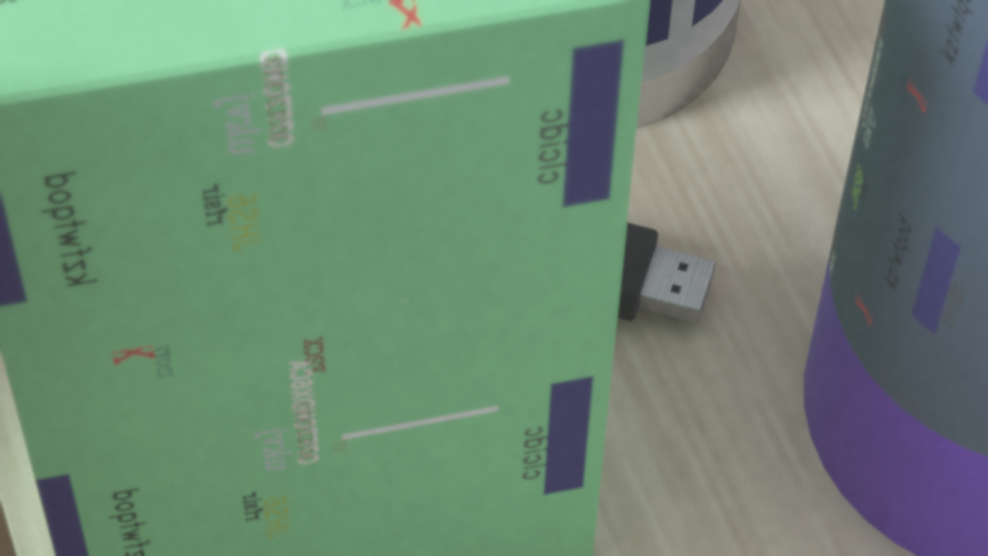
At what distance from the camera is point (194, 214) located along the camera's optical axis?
0.34 m

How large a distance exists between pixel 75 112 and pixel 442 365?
8.8 cm

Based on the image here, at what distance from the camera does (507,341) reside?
1.261ft

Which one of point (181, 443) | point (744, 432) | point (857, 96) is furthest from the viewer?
point (857, 96)

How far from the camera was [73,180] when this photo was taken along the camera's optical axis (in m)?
0.33

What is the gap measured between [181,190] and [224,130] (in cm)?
1.3

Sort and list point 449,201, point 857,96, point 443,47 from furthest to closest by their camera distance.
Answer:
point 857,96 > point 449,201 > point 443,47

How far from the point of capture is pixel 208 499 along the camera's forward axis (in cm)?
40.3

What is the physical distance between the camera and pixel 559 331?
386 mm

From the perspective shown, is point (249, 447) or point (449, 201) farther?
point (249, 447)

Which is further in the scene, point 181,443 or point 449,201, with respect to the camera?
point 181,443

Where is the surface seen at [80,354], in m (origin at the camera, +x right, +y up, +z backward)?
(-0.059, -0.011, -0.362)

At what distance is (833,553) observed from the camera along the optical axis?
0.46 metres

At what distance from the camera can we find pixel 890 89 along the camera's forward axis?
15.18 inches

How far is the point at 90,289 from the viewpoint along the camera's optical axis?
349 mm

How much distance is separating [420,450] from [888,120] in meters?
0.09

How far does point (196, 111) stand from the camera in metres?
0.32

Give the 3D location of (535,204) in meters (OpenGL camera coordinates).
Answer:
(0.006, 0.010, -0.357)

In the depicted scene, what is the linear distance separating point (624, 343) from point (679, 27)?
0.203 feet

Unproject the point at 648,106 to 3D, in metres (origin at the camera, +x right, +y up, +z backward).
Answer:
(0.031, 0.034, -0.506)

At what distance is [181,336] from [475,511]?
0.08 m

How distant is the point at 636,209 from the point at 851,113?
50 mm
